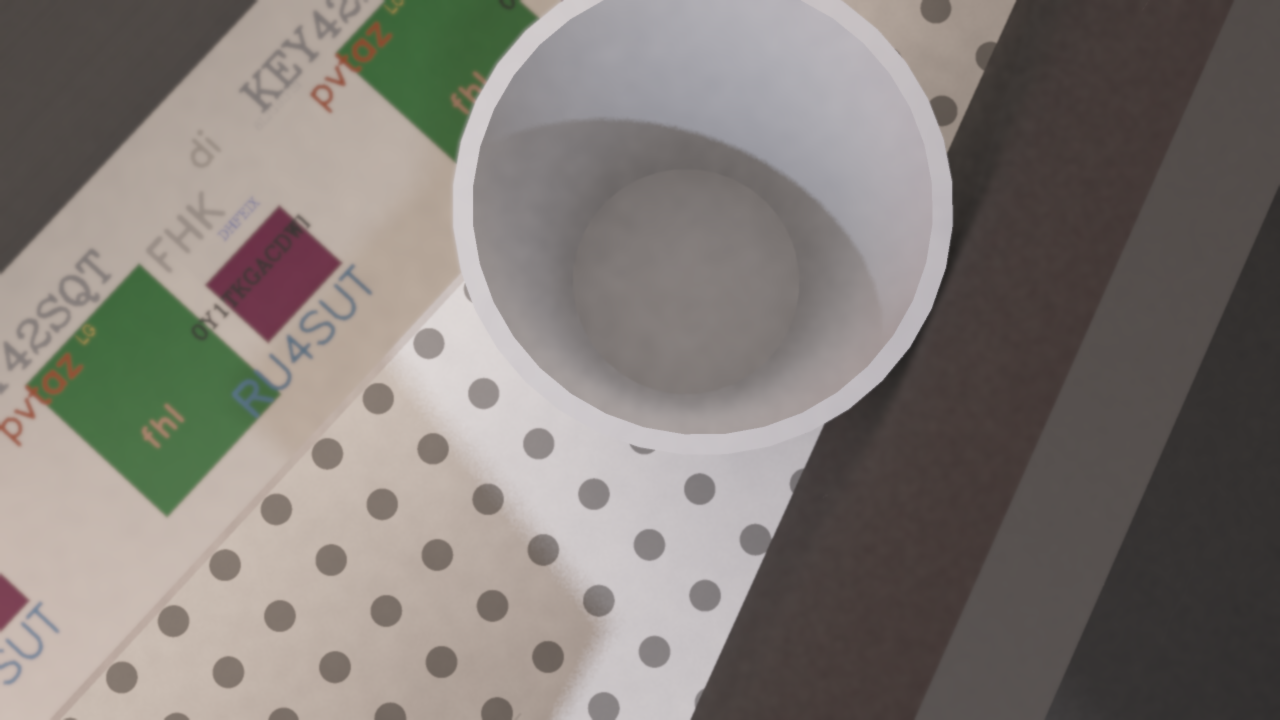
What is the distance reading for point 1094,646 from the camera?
1.199ft

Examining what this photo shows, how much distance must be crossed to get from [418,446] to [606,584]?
48mm

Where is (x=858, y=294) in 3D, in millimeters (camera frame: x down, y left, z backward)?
(-11, -38, -311)

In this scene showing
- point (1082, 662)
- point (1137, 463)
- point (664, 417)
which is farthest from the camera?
point (1082, 662)

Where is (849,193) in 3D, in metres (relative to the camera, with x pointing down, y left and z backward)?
(-0.029, -0.037, -0.318)

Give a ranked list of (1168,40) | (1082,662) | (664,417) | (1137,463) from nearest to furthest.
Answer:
(1137,463) → (1168,40) → (664,417) → (1082,662)

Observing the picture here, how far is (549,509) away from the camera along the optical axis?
0.370 m

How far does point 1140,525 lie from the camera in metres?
0.367

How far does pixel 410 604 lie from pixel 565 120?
0.115 meters

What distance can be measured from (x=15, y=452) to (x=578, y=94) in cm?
78.6

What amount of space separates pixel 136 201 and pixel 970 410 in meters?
0.887

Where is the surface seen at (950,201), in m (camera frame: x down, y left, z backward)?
(-0.024, -0.047, -0.270)

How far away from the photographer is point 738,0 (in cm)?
27.9

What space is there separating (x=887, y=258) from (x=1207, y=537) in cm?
11.7

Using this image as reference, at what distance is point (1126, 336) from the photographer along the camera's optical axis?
0.499 feet

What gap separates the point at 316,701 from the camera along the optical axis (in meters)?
0.368

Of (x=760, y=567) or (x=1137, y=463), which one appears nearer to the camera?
(x=1137, y=463)

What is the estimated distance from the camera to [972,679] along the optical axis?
0.493 ft

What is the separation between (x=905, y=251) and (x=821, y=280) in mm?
65

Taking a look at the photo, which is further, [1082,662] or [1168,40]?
[1082,662]

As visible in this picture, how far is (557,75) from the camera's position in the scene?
288 millimetres

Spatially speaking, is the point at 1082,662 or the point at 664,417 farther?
the point at 1082,662

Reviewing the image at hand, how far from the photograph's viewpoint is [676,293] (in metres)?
0.370
